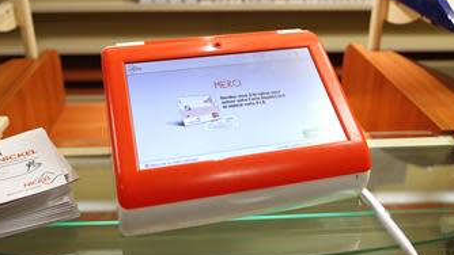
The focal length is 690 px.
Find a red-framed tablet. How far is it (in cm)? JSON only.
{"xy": [227, 128], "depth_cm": 75.7}
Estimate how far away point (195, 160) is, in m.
0.726
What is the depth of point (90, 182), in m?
0.821
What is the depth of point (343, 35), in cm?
251.9
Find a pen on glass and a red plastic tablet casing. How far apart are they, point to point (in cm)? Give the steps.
Pen on glass: pixel (390, 225), depth ≈ 75.2 cm
Red plastic tablet casing: pixel (233, 166), depth ≈ 72.8 cm
Difference across the image ≈ 18.6 cm
Depth difference = 75.2 - 72.8 = 2.4 cm
Straight-line distance = √(difference across the image² + depth difference²) = √(18.6² + 2.4²) = 18.8 cm
